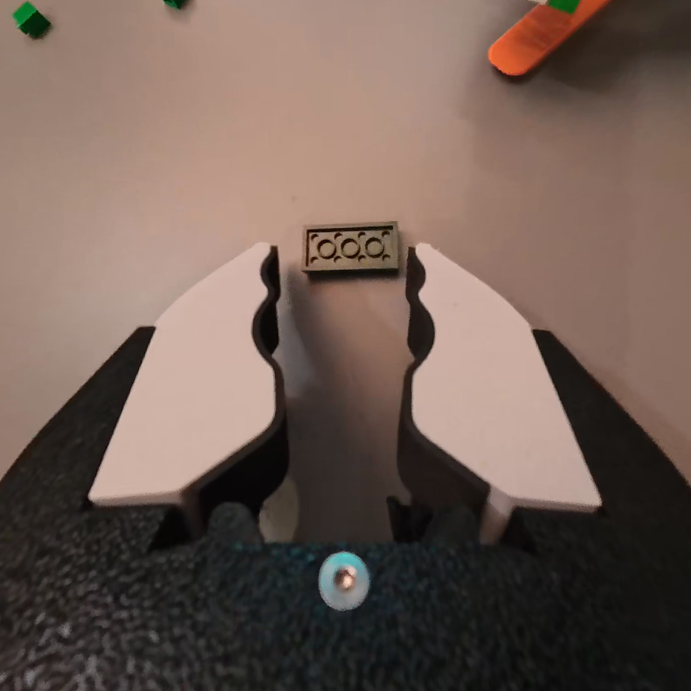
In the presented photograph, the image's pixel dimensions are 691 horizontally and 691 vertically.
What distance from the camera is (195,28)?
16.1cm

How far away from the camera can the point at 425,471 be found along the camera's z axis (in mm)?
76

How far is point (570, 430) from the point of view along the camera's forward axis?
2.97 inches

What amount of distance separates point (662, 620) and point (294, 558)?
0.04 metres

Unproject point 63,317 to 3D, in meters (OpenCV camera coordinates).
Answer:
(-0.106, -0.012, 0.162)

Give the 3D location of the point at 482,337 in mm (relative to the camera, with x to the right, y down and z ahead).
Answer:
(29, -3, 92)

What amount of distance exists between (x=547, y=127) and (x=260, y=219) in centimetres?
10.6

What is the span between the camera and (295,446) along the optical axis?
0.15 meters

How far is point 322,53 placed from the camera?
15.3 centimetres

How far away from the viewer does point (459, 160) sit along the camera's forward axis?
0.14 meters

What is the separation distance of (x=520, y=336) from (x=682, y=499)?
0.04 m

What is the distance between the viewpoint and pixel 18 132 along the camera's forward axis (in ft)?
0.56

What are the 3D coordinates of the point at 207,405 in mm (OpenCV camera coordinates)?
(-24, 10, 78)

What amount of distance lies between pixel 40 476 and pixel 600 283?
0.15 meters

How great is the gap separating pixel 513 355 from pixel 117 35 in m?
0.20

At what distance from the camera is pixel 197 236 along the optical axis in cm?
15.7

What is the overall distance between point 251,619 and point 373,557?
0.01 metres

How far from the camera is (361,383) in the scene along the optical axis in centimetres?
14.6
